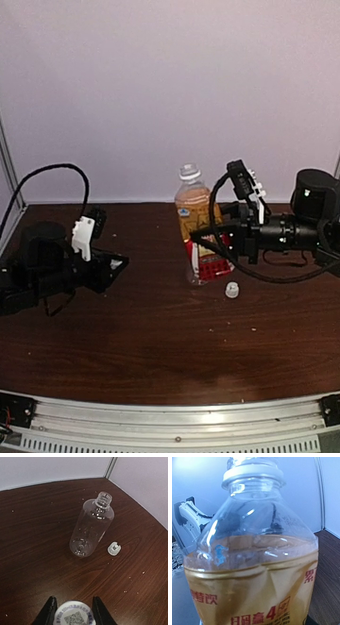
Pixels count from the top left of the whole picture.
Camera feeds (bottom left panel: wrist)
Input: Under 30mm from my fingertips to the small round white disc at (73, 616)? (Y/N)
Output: Y
